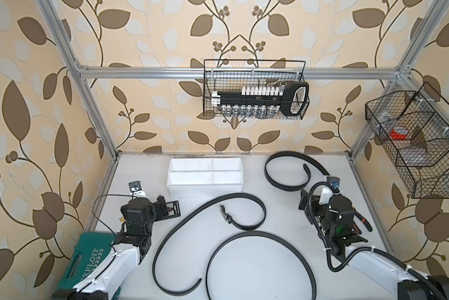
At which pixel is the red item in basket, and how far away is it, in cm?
(401, 136), 83.3 cm
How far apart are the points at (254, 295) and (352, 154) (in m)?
0.846
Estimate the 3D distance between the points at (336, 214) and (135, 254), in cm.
52.6
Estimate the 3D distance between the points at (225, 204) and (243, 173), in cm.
14.9
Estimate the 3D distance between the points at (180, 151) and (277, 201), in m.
0.535
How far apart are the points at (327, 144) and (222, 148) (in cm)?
51.0
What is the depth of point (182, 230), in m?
0.982
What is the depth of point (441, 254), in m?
0.784
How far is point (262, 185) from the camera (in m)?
1.116
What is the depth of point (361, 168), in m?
1.236
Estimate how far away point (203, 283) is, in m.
0.844
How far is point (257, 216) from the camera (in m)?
1.005
